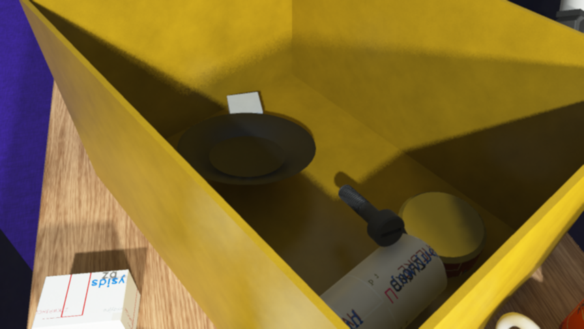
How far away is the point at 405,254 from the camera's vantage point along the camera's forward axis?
15.81 inches

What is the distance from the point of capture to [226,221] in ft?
0.81

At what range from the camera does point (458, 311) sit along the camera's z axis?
22.4 centimetres

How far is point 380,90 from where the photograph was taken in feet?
1.81

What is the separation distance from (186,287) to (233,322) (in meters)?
0.10

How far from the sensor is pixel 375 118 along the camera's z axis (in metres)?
0.58

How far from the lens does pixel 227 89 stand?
611mm

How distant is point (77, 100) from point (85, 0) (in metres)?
0.09

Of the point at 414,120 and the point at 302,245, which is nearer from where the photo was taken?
the point at 302,245

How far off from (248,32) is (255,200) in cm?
20.8

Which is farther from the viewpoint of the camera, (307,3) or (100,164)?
(307,3)

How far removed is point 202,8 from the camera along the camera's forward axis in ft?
1.69

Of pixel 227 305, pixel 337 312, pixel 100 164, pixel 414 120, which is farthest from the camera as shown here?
pixel 414 120

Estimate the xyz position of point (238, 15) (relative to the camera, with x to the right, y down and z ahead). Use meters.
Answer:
(-0.062, -0.173, 0.554)

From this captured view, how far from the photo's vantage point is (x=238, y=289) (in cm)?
29.7

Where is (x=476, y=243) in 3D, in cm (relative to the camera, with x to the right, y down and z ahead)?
(17.3, 7.3, 44.4)

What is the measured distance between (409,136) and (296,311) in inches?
14.36
